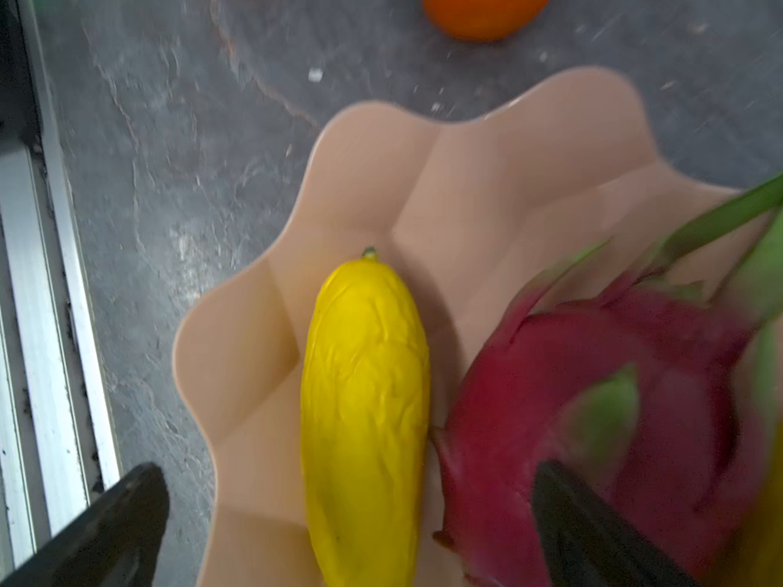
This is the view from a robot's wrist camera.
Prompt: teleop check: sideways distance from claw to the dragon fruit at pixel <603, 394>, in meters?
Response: Right: 0.074 m.

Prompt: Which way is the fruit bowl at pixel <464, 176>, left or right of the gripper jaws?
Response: Right.

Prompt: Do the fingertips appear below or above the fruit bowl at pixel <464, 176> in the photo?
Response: Below.

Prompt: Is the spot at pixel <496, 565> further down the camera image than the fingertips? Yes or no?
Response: Yes.

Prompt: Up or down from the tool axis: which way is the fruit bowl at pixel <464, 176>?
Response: Up.

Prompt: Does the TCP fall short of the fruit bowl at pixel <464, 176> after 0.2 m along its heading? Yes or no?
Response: No.

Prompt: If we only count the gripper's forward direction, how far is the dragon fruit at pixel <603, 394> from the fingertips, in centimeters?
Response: 2.3 cm.

